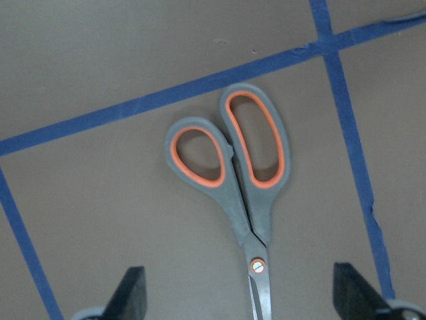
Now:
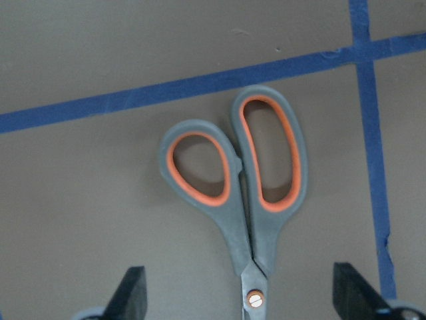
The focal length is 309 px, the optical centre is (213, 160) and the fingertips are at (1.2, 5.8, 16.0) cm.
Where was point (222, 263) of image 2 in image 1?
[227, 237]
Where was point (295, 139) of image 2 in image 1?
[275, 125]
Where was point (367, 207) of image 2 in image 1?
[350, 179]
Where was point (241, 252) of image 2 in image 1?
[241, 225]
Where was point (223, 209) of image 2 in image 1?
[221, 189]
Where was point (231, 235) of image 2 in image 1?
[231, 210]
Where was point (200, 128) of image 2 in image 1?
[195, 123]
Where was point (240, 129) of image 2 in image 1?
[228, 121]
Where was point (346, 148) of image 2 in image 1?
[323, 129]
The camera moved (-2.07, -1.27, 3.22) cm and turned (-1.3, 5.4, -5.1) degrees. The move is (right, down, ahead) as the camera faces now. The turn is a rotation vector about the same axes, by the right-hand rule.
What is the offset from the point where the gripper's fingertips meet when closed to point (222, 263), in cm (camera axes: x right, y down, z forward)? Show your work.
Same point in image 1: (227, 237)
Lens distortion: small
Without the rotation = (227, 237) rotated by (1.3, -5.4, 5.1) degrees = (191, 229)
Parallax in y = 229 - 263 = -34 px
Pixels from centre = 229 - 160 = 69 px
Depth = (focal length * move down - pixels from centre * move ahead) / parallax = (309 * (-1.27) - 69 * 3.22) / (-34) = (-392.43 - 222.18) / (-34) = -614.61 / (-34) = 18.1 cm
Right of the camera = (x - centre x) * depth / focal length = (222 - 213) * 18.1 / 309 = 0.5 cm
Down from the camera = (y - centre y) * depth / focal length = (263 - 160) * 18.1 / 309 = 6.0 cm
From the fingertips = (right, down, depth) - fingertips = (0.5, 6.0, 18.1) - (1.2, 5.8, 16.0) = (-0.7, 0.2, 2.1) cm
Between the fingers? no
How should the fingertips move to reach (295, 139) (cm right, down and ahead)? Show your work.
Same point in image 1: (275, 125)
Lens distortion: small
Without the rotation = (275, 125) rotated by (1.3, -5.4, 5.1) degrees = (248, 123)
Parallax in x = 248 - 295 = -47 px
Pixels from centre = 248 - 213 = 35 px
Depth = (focal length * move right - pixels from centre * move ahead) / parallax = (309 * (-2.07) - 35 * 3.22) / (-47) = (-639.63 - 112.7) / (-47) = -752.33 / (-47) = 16.0 cm
Right of the camera = (x - centre x) * depth / focal length = (295 - 213) * 16.0 / 309 = 4.2 cm
Down from the camera = (y - centre y) * depth / focal length = (139 - 160) * 16.0 / 309 = -1.1 cm
From the fingertips = (right, down, depth) - fingertips = (4.2, -1.1, 16.0) - (1.2, 5.8, 16.0) = (3.0, -6.9, 0.0) cm
Between the fingers? no
